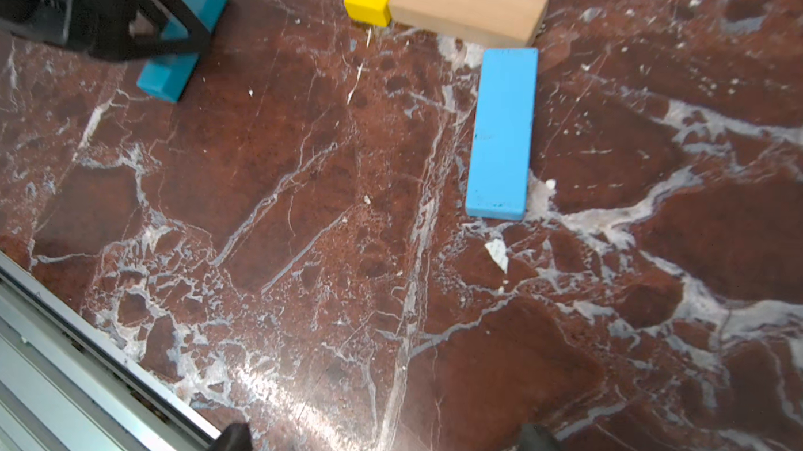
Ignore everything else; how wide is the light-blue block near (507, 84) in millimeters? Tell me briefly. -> The true width of the light-blue block near (507, 84) is 28 millimeters.
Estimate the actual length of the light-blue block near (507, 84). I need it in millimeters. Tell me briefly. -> The estimated length of the light-blue block near (507, 84) is 90 millimeters.
